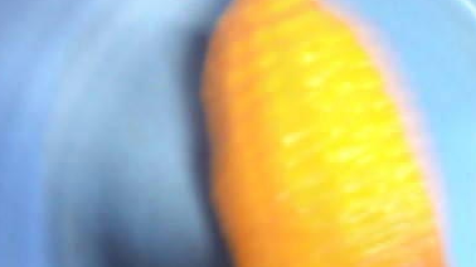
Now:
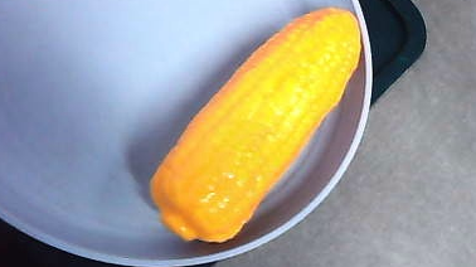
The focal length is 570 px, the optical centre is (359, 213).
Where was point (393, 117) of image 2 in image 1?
hidden
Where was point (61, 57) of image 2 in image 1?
out of view
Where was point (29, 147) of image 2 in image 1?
out of view
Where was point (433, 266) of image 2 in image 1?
out of view
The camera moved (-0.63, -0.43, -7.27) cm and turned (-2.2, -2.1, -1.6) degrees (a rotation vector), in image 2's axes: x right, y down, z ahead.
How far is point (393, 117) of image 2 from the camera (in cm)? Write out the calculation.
Match in image 1: hidden, so can't triangulate
Depth by eye ≈ 33.1 cm
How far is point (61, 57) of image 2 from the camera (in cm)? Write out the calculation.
Match in image 1: out of view, so can't triangulate
Depth by eye ≈ 27.3 cm
